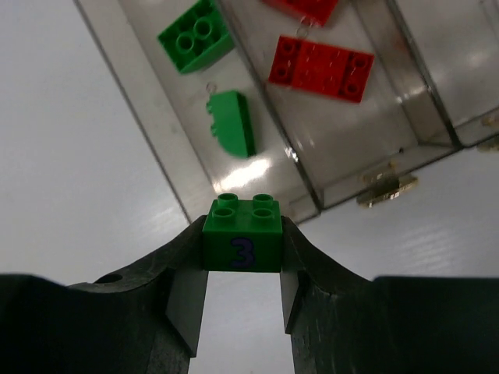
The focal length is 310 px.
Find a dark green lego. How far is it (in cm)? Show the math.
Position in the image: (243, 229)
Edge pixels: (203, 231), (281, 233)
Span in pixels = sqrt((281 - 203)^2 + (233 - 231)^2) = 78 px
Actual span ≈ 3.1 cm
Distance = focal length * actual span / span in pixels = 310 * 3.1 / 78 = 12.3 cm
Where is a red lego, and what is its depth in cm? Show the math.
Position in the image: (333, 72)
Edge pixels: (274, 59), (367, 79)
Span in pixels = sqrt((367 - 274)^2 + (79 - 59)^2) = 95 px
Actual span ≈ 6.3 cm
Distance = focal length * actual span / span in pixels = 310 * 6.3 / 95 = 20.6 cm
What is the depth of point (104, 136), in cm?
26.5
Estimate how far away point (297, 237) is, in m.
0.113
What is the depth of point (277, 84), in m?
0.213
